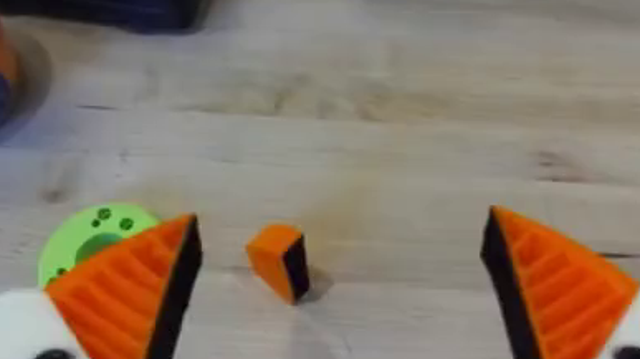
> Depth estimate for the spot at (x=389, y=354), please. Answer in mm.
393 millimetres
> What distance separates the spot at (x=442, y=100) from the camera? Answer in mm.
493 millimetres
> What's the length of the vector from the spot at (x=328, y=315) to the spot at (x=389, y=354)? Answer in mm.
49 millimetres
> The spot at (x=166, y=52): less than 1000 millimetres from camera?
yes
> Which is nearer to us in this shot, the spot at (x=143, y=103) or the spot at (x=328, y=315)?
the spot at (x=328, y=315)
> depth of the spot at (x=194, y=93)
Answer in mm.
507 millimetres
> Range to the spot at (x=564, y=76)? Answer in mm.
499 millimetres
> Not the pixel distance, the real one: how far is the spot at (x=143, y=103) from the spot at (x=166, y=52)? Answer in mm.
56 millimetres
